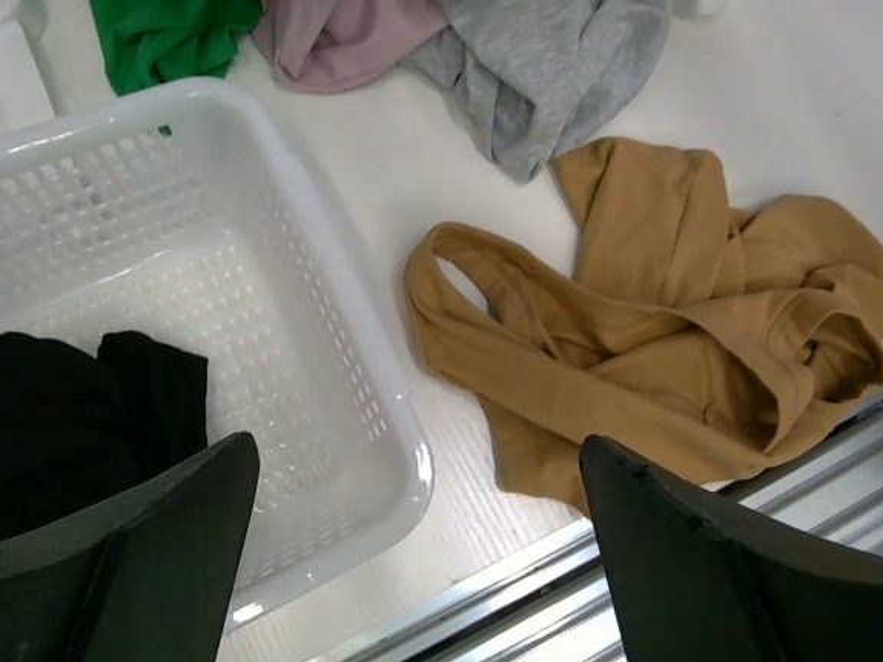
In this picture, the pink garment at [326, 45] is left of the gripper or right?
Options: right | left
left
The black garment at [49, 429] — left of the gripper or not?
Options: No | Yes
Yes
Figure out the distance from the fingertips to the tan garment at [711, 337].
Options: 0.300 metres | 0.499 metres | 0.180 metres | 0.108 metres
0.300 metres
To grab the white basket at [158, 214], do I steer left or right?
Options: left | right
left
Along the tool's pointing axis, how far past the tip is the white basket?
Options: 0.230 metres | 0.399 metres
0.230 metres
